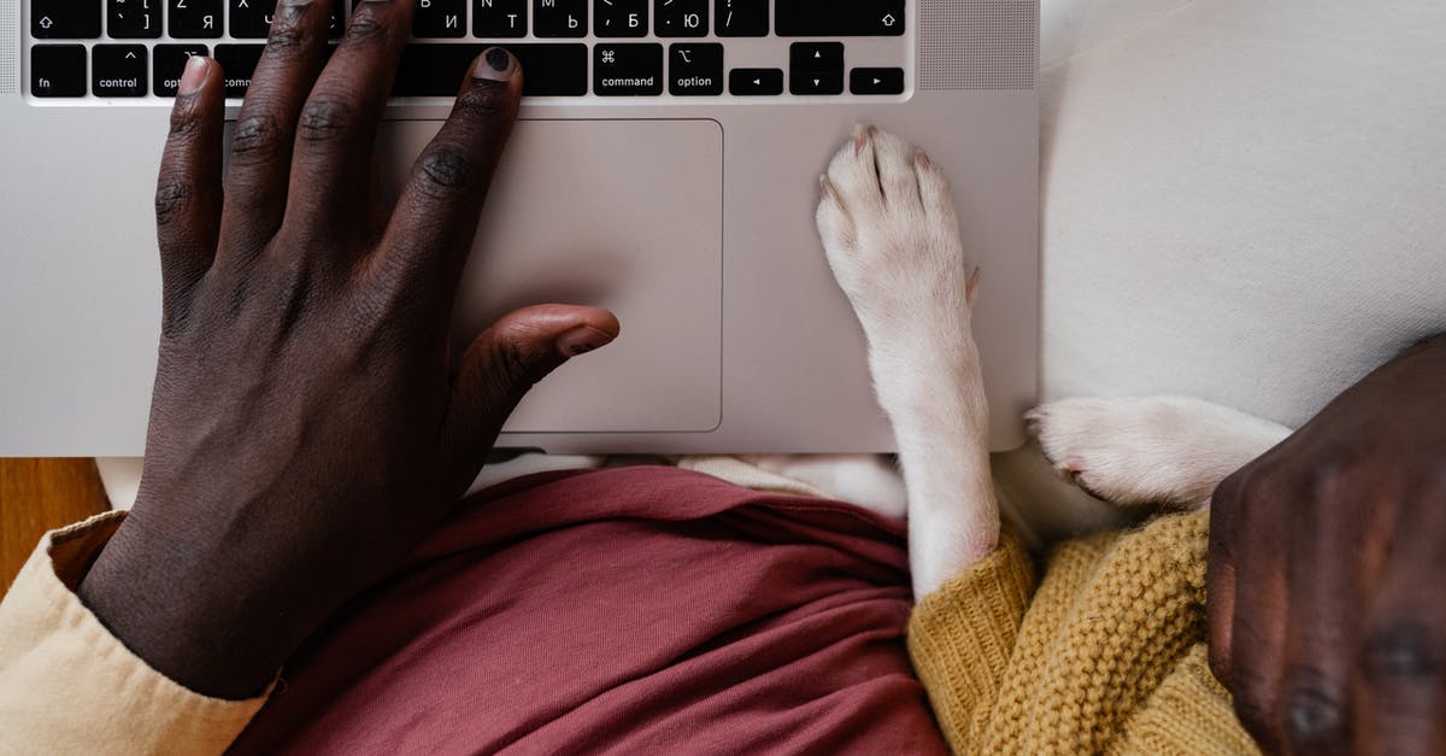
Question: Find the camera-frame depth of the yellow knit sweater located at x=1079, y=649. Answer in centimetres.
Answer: Along the camera's viewing axis, the yellow knit sweater located at x=1079, y=649 is 40.5 centimetres out.

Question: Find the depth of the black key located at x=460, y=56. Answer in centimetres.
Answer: Along the camera's viewing axis, the black key located at x=460, y=56 is 40.8 centimetres out.

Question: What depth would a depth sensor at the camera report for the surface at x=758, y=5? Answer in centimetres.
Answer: In camera coordinates, the surface at x=758, y=5 has a depth of 40.5 centimetres.

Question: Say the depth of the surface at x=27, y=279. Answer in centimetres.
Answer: The surface at x=27, y=279 sits 42.0 centimetres from the camera.

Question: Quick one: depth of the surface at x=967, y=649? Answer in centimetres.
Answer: The surface at x=967, y=649 appears at a camera distance of 42.8 centimetres.

